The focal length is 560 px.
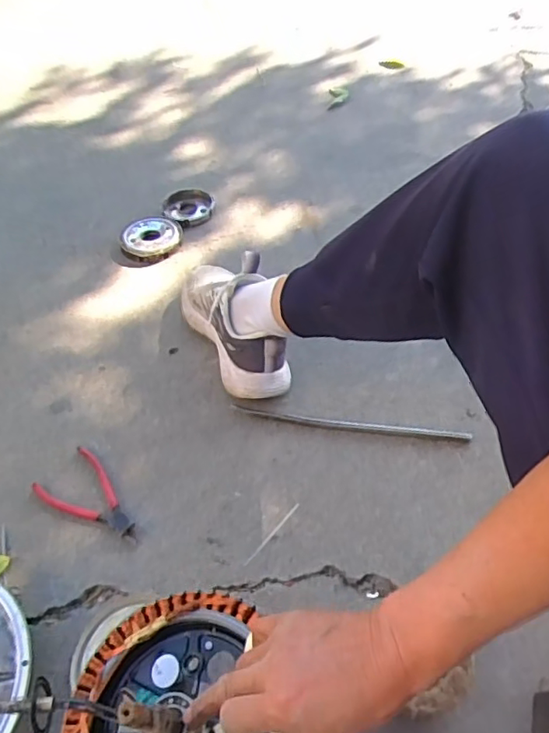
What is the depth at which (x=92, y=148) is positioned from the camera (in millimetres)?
1096

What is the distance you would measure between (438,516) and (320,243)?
50.2 cm

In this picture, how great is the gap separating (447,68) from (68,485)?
1242 millimetres

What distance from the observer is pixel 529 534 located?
33.1 centimetres

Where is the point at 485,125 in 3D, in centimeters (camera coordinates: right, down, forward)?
(43.7, -49.8, 116.6)

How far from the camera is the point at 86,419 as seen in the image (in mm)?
738

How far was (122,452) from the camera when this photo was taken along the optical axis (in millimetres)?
701

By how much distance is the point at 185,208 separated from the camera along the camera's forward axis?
1.00 meters

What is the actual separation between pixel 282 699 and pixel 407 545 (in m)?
0.32

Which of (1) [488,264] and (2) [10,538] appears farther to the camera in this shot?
(2) [10,538]

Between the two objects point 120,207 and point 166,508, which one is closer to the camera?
point 166,508

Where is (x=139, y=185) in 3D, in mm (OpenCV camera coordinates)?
(-243, -326, 1017)

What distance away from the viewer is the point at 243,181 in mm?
1044

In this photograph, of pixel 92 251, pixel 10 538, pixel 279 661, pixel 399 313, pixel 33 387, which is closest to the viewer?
pixel 279 661

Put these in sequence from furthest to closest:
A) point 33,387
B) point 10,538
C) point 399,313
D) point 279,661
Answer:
point 33,387, point 10,538, point 399,313, point 279,661

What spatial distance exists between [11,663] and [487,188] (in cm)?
59.2

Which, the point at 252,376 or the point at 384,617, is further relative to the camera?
the point at 252,376

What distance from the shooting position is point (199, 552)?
2.058ft

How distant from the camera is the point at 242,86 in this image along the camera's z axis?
129.6 cm

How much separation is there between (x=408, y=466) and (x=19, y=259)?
0.68m

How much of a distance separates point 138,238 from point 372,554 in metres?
0.61

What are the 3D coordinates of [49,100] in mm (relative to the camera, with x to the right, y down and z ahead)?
(-485, -572, 1215)

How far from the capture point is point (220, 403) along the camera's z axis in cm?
74.7
